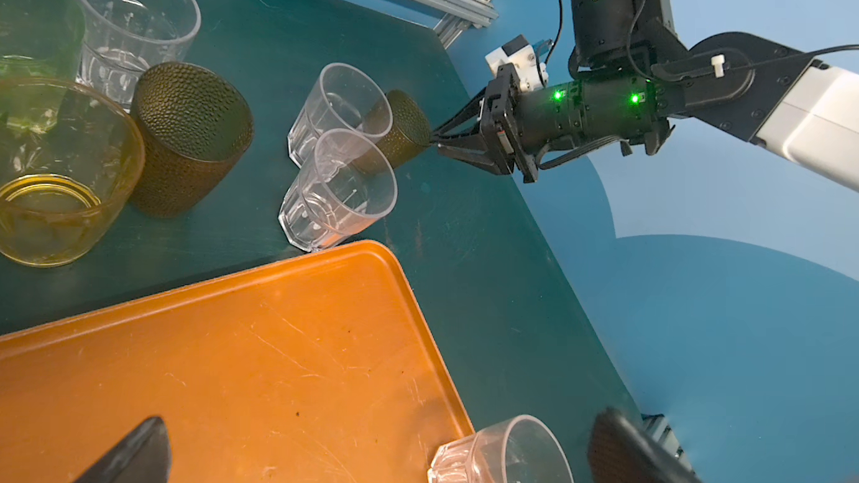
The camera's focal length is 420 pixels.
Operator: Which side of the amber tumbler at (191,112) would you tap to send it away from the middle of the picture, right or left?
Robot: Right.
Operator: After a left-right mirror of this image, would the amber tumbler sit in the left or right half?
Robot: Right.
